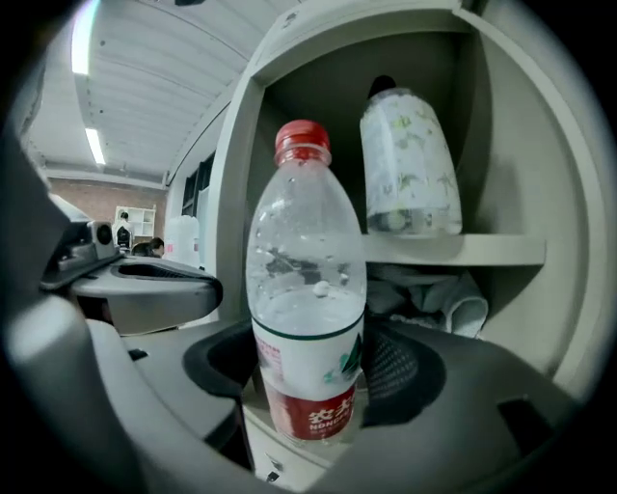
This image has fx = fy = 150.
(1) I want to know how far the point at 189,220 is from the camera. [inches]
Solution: About 35 inches.
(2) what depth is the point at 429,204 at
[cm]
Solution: About 7 centimeters.
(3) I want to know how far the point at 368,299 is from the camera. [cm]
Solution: About 24 centimeters.
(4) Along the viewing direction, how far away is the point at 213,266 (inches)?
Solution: About 5 inches.
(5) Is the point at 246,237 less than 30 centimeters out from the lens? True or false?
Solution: True.
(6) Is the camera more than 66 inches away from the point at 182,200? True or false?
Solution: True.
